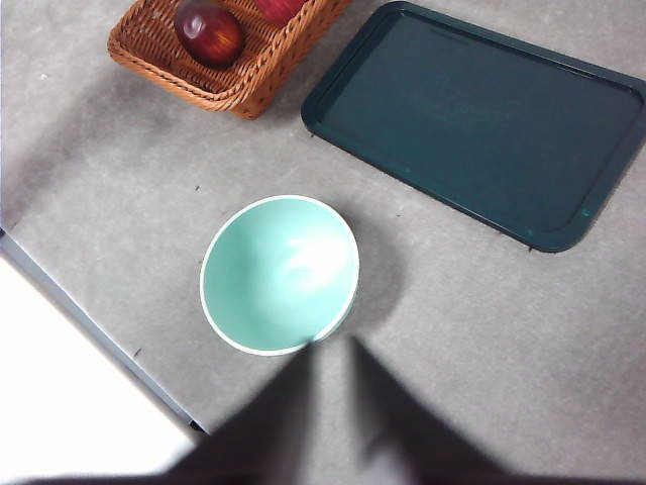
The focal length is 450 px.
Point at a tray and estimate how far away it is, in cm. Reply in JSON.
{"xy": [474, 121], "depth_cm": 38.9}
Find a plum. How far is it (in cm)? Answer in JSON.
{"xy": [209, 33], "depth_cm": 44.0}
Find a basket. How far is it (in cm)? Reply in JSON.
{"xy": [230, 99], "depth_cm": 38.9}
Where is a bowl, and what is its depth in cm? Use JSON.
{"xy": [280, 274], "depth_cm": 38.0}
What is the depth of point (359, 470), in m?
0.315
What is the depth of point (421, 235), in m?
0.367
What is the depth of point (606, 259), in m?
0.326
